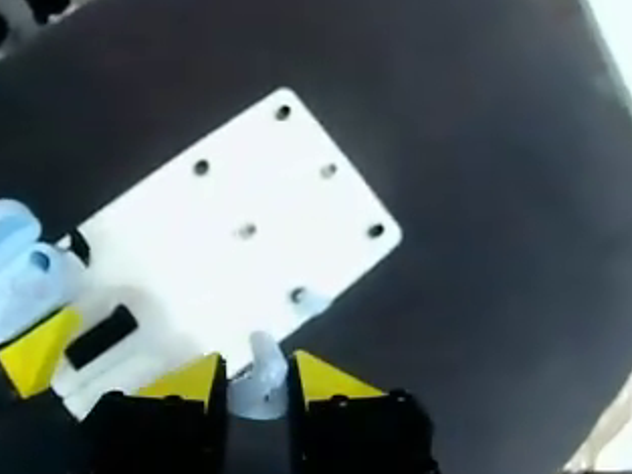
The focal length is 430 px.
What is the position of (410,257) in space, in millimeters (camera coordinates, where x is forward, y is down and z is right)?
(349, 17, 78)

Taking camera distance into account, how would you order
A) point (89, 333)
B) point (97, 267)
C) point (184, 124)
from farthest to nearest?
point (184, 124) > point (97, 267) > point (89, 333)

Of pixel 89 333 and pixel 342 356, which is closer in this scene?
pixel 89 333

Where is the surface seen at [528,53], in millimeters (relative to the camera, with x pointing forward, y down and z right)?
(414, -203, 248)

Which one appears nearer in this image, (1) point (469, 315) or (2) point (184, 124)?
(2) point (184, 124)

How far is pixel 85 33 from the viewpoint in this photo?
0.310m

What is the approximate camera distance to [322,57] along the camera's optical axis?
356 millimetres

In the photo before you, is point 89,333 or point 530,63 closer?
point 89,333

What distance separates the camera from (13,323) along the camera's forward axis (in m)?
0.123

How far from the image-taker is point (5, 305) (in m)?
0.123

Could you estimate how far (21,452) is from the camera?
0.251 meters

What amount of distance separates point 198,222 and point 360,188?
0.129 metres

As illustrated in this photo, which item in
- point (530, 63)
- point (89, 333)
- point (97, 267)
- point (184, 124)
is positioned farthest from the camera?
point (530, 63)

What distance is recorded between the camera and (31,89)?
292 millimetres

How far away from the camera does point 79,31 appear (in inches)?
12.14

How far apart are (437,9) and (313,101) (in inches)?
7.39

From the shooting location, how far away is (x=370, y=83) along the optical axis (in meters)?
0.363

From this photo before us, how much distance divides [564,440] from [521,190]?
0.896ft

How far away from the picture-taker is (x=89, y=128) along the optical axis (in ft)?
0.989

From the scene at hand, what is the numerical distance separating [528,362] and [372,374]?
0.163 m

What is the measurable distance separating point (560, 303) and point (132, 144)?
422mm

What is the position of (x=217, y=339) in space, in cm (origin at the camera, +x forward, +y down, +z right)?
(30.2, 7.6, -7.1)

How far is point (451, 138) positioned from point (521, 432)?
11.60 inches
